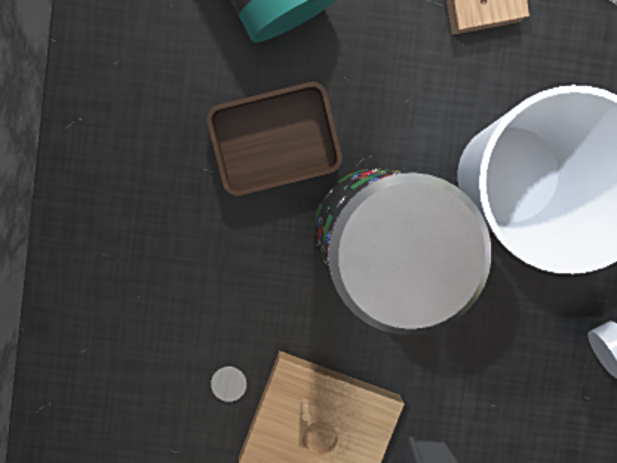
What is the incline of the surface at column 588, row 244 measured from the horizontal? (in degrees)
81°.
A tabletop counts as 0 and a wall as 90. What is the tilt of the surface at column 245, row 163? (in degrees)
0°.
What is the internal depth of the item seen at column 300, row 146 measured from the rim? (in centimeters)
1.9 cm.
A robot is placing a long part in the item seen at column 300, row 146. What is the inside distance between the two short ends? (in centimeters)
6.5 cm.
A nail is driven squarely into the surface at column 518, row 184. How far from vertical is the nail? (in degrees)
0°.
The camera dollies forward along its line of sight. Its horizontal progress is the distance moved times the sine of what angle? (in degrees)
7°.
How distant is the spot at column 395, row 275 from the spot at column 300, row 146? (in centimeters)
12.8 cm.
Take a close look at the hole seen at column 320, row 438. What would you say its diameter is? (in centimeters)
2.1 cm.
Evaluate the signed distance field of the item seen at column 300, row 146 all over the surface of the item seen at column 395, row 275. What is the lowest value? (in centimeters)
0.7 cm.
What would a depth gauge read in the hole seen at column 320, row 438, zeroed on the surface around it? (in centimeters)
0.7 cm.
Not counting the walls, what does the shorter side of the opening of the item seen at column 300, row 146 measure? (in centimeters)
4.8 cm.
